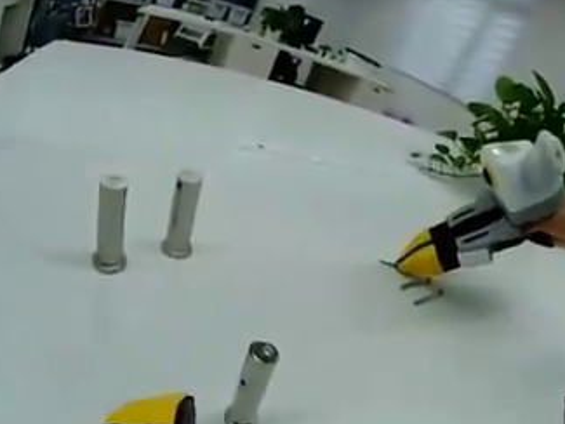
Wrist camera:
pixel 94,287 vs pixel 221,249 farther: pixel 221,249
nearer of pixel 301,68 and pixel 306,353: pixel 306,353
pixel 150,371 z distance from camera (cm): 19
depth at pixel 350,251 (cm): 37
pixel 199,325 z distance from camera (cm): 23
